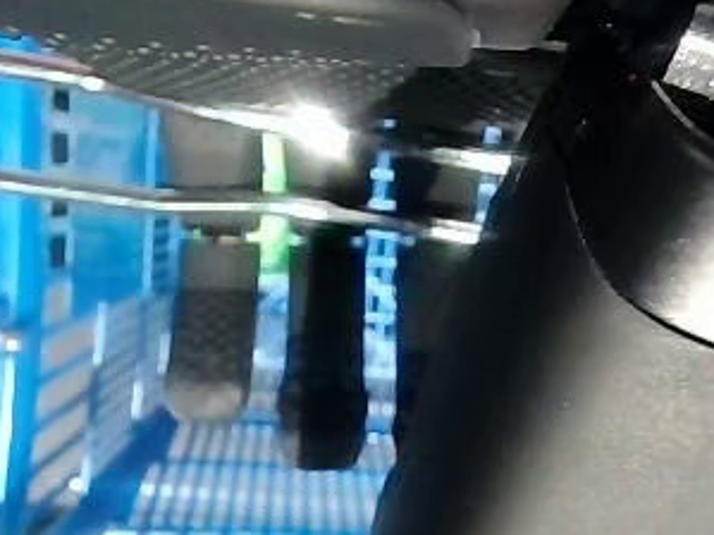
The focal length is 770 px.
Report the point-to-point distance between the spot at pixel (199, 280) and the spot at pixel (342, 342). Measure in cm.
3.8
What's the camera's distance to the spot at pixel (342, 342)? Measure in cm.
18.7
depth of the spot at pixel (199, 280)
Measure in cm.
18.8
